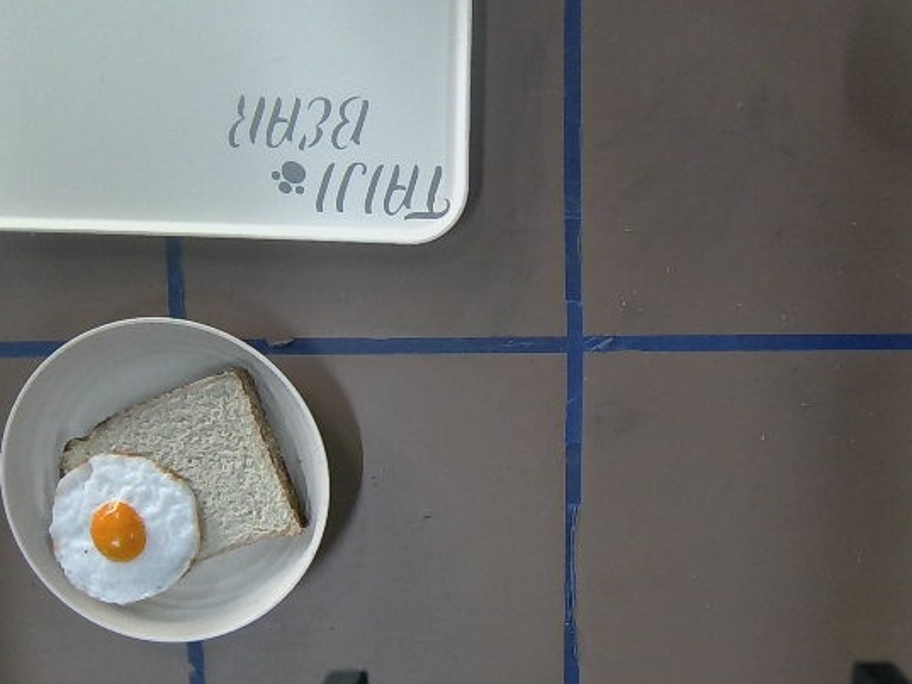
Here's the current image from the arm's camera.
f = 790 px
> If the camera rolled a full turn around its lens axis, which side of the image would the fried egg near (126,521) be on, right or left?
Left
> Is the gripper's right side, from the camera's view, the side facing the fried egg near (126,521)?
No
